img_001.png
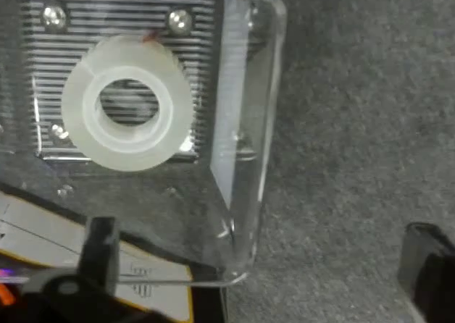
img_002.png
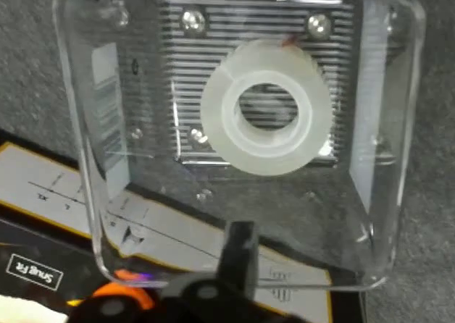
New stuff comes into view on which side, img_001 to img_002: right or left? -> left
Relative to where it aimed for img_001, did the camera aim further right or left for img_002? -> left
